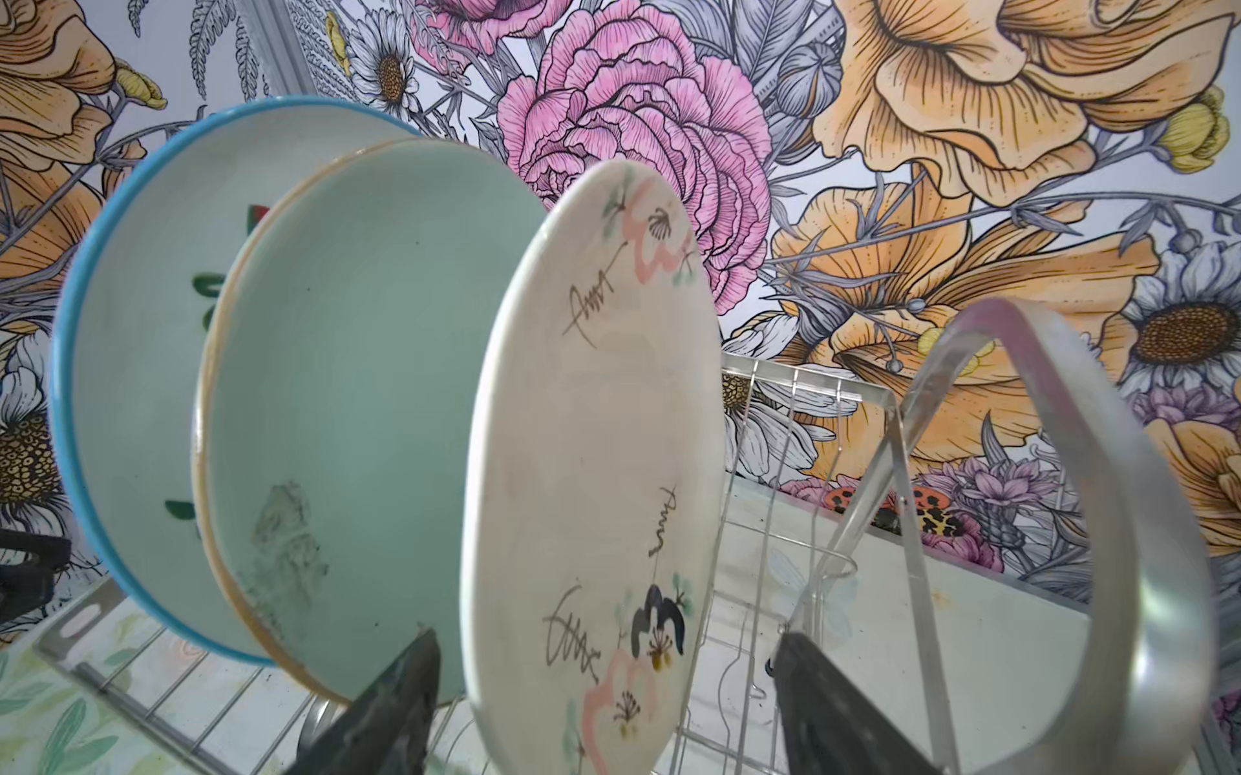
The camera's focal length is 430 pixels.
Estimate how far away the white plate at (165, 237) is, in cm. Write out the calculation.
Physical span ≈ 13.9 cm
Opposite edges: (132, 596), (270, 99)
Span in pixels = sqrt((270 - 132)^2 + (596 - 99)^2) = 516 px
Distance = focal length * physical span / span in pixels = 430 * 13.9 / 516 = 11.6 cm
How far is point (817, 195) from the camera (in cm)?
41.1
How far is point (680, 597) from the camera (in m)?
0.191
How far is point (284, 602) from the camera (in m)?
0.114
